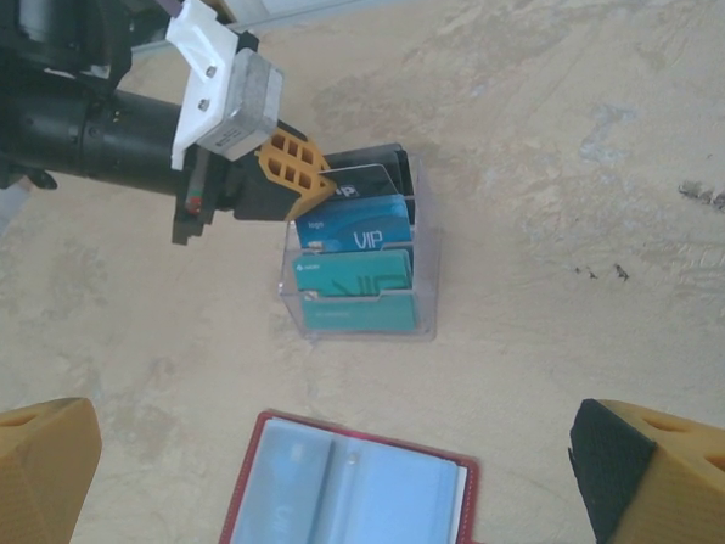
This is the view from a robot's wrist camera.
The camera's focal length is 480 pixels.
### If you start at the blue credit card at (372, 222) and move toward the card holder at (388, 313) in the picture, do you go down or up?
Down

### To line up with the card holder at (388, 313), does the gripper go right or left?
Right

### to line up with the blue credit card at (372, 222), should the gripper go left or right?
Right

